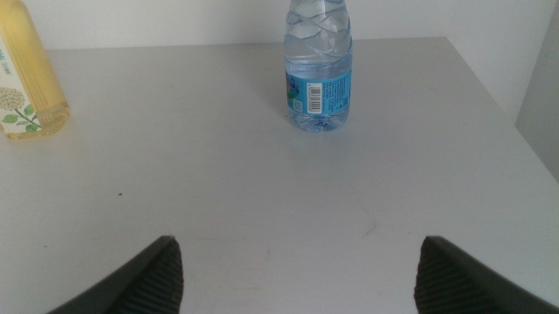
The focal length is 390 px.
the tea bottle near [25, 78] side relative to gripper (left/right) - left
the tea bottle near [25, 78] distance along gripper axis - 11.7 in
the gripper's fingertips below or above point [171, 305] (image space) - above
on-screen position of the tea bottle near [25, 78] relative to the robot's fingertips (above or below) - above
